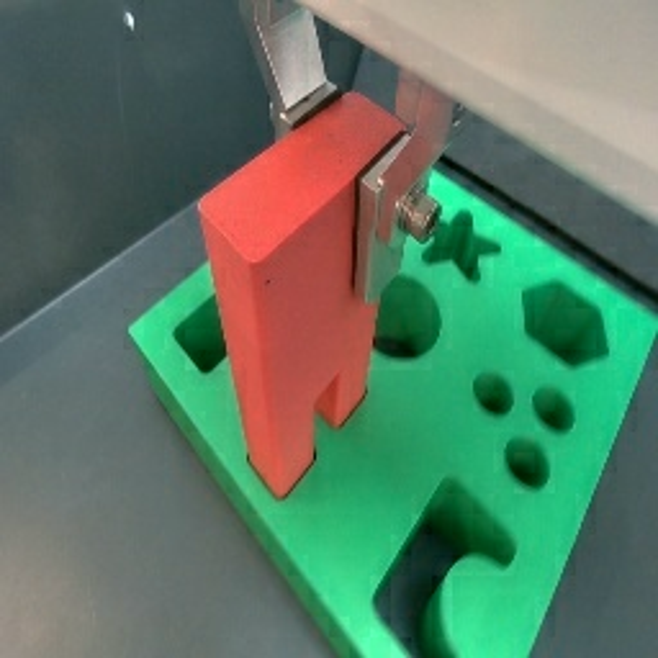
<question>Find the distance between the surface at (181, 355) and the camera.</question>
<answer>about 22.8 centimetres</answer>
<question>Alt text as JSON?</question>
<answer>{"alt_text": "A metal gripper holding a red two-legged block upright on a green board with shaped holes"}</answer>
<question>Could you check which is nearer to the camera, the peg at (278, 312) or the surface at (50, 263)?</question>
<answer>the peg at (278, 312)</answer>
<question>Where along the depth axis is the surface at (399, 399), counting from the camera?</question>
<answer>about 21.7 centimetres</answer>
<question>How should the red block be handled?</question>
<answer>Grip its flat sides, keep it upright</answer>
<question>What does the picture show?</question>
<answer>A metal gripper holds a red block with two legs at the openings of a green board that has holes of various shapes.</answer>
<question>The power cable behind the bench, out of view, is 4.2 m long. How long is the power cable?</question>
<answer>The power cable is 4.2 m long.</answer>
